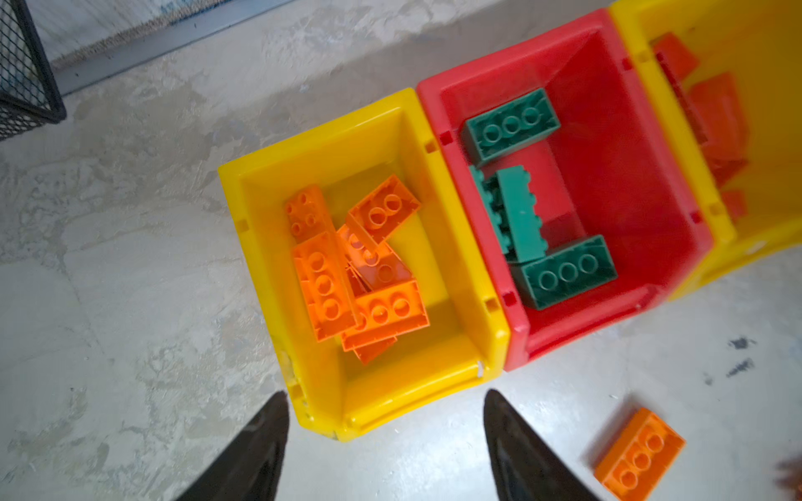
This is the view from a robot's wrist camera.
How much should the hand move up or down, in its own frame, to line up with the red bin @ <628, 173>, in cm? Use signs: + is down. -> -4.5
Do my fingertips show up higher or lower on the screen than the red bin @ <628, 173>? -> lower
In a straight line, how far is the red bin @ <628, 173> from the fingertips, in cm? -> 19.4
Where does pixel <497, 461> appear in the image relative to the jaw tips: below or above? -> below
